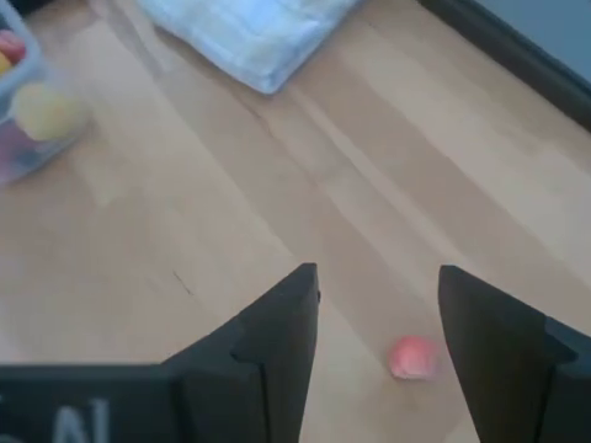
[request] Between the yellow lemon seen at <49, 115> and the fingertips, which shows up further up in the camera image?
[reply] The yellow lemon seen at <49, 115> is further up in the camera image.
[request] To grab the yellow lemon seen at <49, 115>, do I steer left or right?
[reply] The yellow lemon seen at <49, 115>? left.
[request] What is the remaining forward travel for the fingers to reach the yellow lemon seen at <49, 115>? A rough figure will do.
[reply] Approximately 21 cm.
